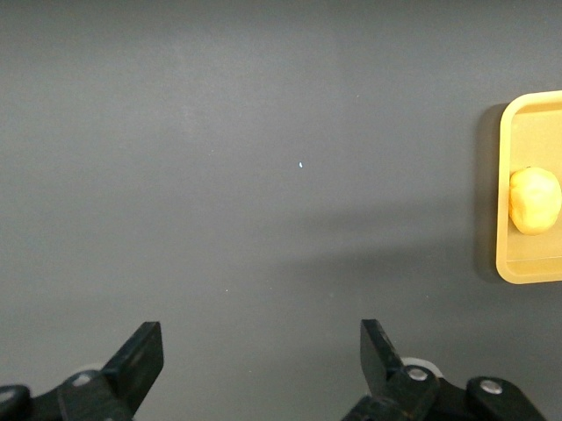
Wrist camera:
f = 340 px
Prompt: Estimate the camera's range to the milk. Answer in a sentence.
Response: I don't see any milk in this image.

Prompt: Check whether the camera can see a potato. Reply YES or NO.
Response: YES.

